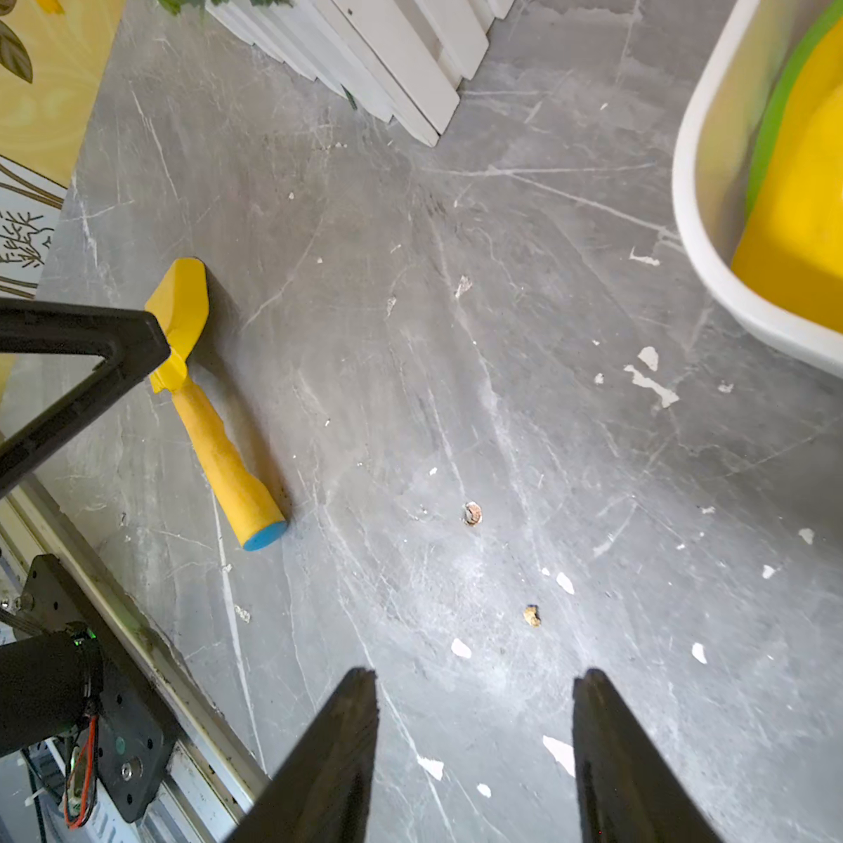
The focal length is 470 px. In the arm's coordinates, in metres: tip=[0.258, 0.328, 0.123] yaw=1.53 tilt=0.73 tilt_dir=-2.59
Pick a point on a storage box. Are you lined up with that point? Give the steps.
Storage box: at (693, 204)
Spot straight below the gripper: (593, 588)
Error right in the picture ≈ 0.046 m
Error up in the picture ≈ 0.111 m
Picture right, in the arm's axes = (cos(yaw), sin(yaw)) = (cos(1.53), sin(1.53)) = (0.041, 0.999)
Picture up, in the arm's axes = (-sin(yaw), cos(yaw)) = (-0.999, 0.041)
Move = error right × picture right + error up × picture up = 0.046 × (0.041, 0.999) + 0.111 × (-0.999, 0.041) = (-0.109, 0.051) m
Goal = tip + move = (0.258, 0.328) + (-0.109, 0.051) = (0.149, 0.379) m
Length of the move = √((-0.109)² + 0.051²) = 0.120 m
Lined up (within 0.02 m)? 0.120 ≥ 0.02, so no
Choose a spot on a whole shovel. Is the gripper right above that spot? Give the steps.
Whole shovel: at (207, 417)
Spot straight below the gripper: (593, 588)
Error right in the picture ≈ -0.214 m
Error up in the picture ≈ 0.076 m
Picture right, in the arm's axes = (cos(yaw), sin(yaw)) = (cos(1.53), sin(1.53)) = (0.041, 0.999)
Picture up, in the arm's axes = (-sin(yaw), cos(yaw)) = (-0.999, 0.041)
Move = error right × picture right + error up × picture up = -0.214 × (0.041, 0.999) + 0.076 × (-0.999, 0.041) = (-0.085, -0.211) m
Goal = tip + move = (0.258, 0.328) + (-0.085, -0.211) = (0.173, 0.117) m
Length of the move = √((-0.085)² + (-0.211)²) = 0.227 m
Lined up (within 0.02 m)? 0.227 ≥ 0.02, so no
